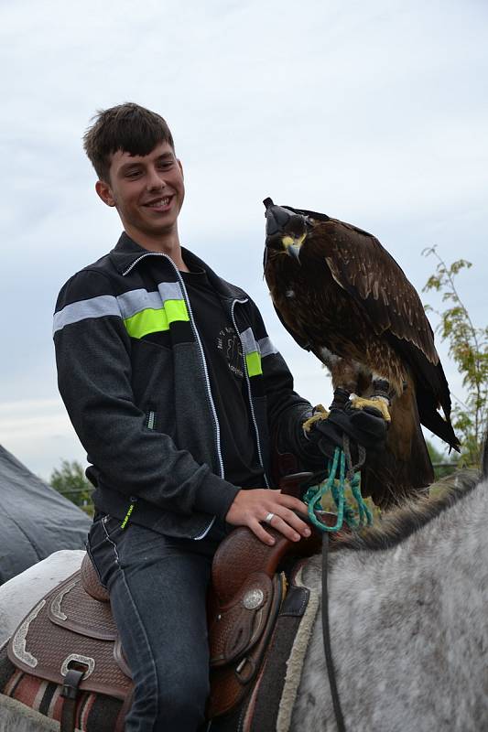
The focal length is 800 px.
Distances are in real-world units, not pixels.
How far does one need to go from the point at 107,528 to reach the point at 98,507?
0.28ft

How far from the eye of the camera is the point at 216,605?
7.43 feet

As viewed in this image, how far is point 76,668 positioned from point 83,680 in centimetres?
8

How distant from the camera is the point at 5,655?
2598mm

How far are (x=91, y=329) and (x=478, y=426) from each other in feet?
17.2

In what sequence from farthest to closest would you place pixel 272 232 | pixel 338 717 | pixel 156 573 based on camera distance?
pixel 272 232 → pixel 156 573 → pixel 338 717

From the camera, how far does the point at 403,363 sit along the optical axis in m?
3.64

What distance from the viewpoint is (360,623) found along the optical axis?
77.7 inches

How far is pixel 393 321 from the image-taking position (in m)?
3.60

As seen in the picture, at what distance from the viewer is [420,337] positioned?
3.71m

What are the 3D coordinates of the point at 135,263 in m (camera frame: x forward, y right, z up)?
(2.69, -0.37, 0.34)

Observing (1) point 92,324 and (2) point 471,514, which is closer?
(2) point 471,514

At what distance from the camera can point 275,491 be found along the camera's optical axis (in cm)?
233

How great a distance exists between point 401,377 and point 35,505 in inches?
153

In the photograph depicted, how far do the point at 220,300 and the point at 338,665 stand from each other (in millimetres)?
1433

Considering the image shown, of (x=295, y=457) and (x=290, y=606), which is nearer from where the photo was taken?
(x=290, y=606)

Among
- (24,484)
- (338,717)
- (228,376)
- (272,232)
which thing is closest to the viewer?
(338,717)

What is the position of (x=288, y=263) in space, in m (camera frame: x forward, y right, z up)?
(3.50, 0.20, 0.45)

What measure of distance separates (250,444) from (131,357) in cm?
52

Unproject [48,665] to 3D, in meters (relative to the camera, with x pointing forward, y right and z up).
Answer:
(2.42, -0.59, -0.91)

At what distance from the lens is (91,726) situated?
223 centimetres

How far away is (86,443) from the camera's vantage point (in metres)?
2.43

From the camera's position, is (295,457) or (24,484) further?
(24,484)
